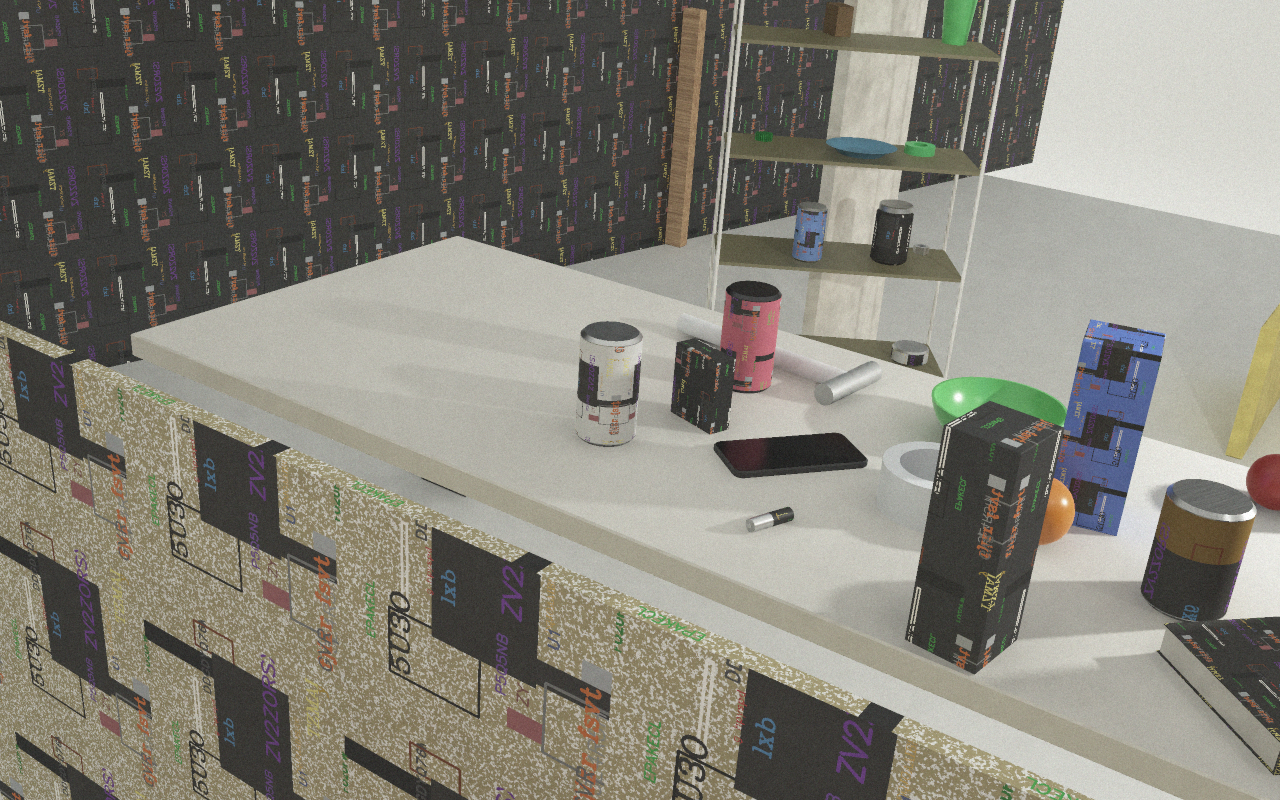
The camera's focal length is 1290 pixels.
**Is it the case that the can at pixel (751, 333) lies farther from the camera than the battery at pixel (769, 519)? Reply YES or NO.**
YES

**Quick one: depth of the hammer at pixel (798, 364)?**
5.2ft

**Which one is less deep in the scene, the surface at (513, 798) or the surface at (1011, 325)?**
the surface at (513, 798)

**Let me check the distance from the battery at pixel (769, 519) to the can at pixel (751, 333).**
1.1ft

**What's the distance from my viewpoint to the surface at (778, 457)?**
4.5ft

